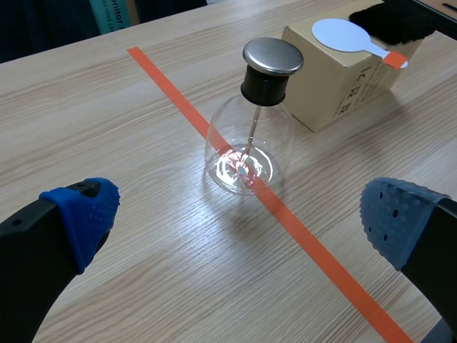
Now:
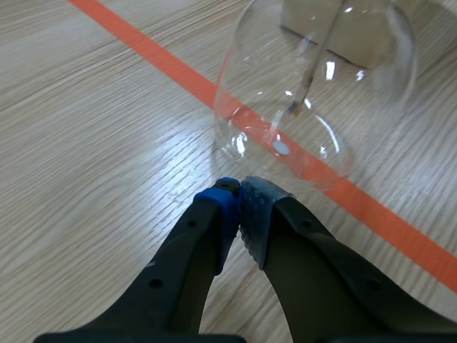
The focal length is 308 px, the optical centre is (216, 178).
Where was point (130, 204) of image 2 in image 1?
[158, 187]
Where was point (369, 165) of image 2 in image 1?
[289, 187]
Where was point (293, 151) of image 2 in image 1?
[248, 172]
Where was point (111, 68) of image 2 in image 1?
[160, 115]
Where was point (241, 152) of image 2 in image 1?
[218, 170]
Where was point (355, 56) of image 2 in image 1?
[306, 122]
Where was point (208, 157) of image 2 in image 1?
[201, 171]
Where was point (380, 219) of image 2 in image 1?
[284, 215]
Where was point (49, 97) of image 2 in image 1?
[127, 128]
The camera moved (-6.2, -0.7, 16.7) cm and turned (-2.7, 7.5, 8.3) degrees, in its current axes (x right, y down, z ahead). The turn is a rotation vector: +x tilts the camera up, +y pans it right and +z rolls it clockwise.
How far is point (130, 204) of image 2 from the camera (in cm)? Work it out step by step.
Match in image 1: (158, 187)
Lens distortion: small
Without the rotation = (158, 187) rotated by (2.7, -7.5, -8.3) degrees = (116, 184)
Shift in y = 184 - 204 = -20 px
Pixels from centre = 184 - 178 = 6 px
Depth = (focal length * move down - pixels from centre * move ahead) / shift = (308 * (-0.7) - 6 * 16.7) / (-20) = (-215.6 - 100.2) / (-20) = -315.8 / (-20) = 15.8 cm
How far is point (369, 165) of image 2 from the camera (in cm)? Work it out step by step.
Match in image 1: (289, 187)
Lens distortion: small
Without the rotation = (289, 187) rotated by (2.7, -7.5, -8.3) degrees = (247, 165)
Shift in x = 247 - 369 = -122 px
Pixels from centre = 247 - 216 = 31 px
Depth = (focal length * move right - pixels from centre * move ahead) / shift = (308 * (-6.2) - 31 * 16.7) / (-122) = (-1909.6 - 517.7) / (-122) = -2427.3 / (-122) = 19.9 cm
